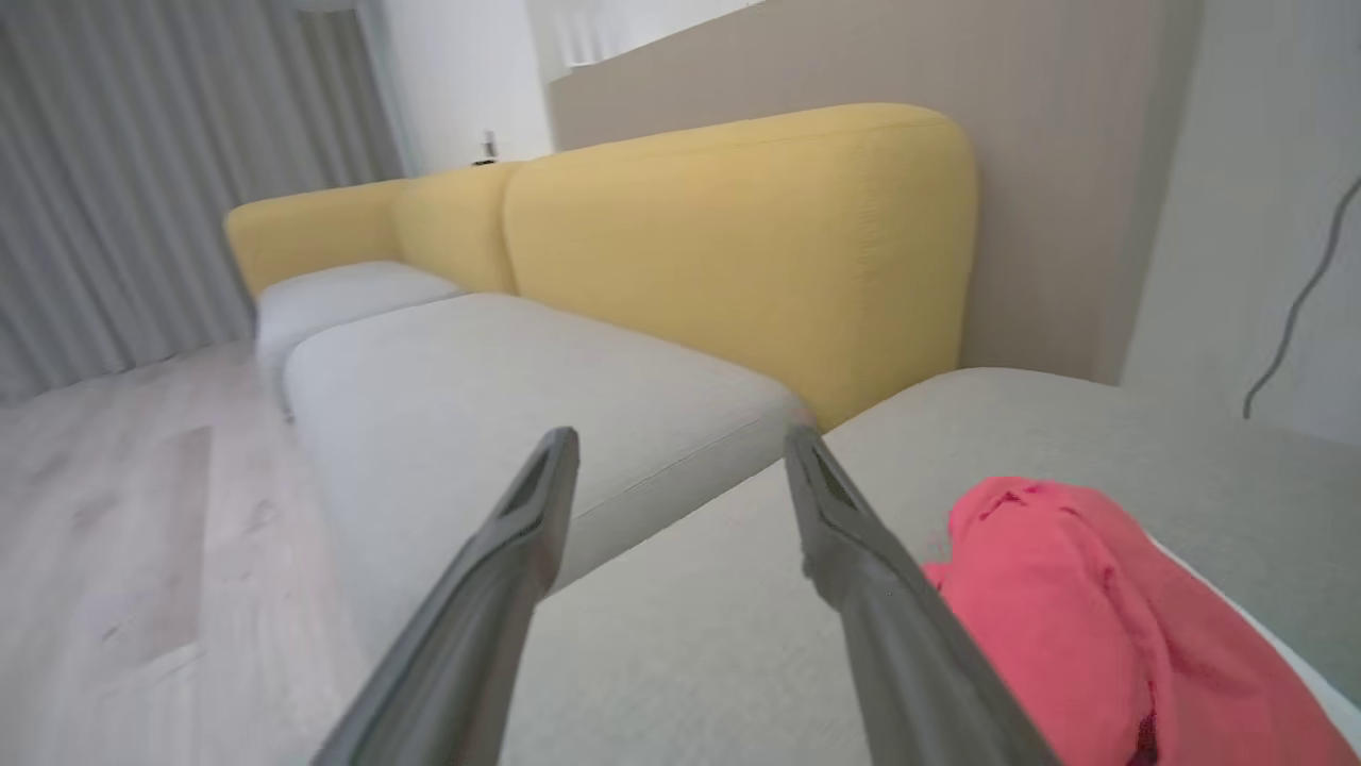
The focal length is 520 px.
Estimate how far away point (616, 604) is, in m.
0.347
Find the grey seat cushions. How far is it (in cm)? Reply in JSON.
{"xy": [510, 372], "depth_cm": 79.3}
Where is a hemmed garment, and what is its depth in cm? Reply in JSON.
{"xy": [1085, 617], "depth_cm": 20.1}
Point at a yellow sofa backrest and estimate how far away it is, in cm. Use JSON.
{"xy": [744, 245], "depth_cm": 76.4}
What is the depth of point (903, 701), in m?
0.060
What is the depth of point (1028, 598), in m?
0.217
